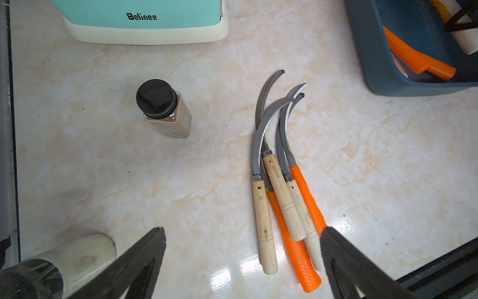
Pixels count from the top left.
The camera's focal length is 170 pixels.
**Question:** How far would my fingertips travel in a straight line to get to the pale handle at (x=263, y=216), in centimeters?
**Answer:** Around 17.4 centimeters

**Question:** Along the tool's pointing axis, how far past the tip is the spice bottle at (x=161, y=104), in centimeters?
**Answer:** Around 12.8 centimeters

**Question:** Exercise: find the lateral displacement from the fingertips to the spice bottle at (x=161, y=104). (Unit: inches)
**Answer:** 3.6 inches left

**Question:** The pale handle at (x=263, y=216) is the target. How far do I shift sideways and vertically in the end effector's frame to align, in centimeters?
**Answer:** 3.4 centimeters right, then 12.2 centimeters down

